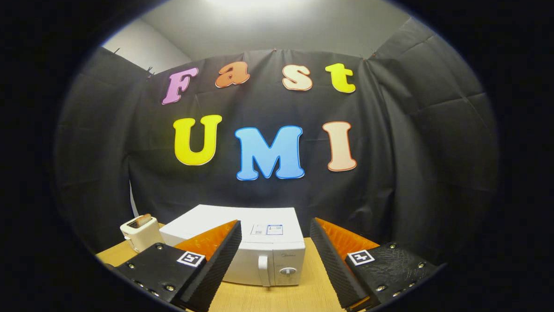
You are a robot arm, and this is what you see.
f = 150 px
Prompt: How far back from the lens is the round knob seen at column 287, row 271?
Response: Maybe 278 millimeters.

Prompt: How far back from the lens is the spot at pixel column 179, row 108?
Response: Maybe 761 millimeters.

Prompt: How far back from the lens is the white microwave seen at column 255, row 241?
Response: Maybe 306 millimeters.

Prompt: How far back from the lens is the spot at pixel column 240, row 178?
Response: Maybe 739 millimeters.

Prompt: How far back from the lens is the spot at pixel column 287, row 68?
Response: Maybe 809 millimeters.

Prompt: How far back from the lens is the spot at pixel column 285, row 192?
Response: Maybe 740 millimeters.

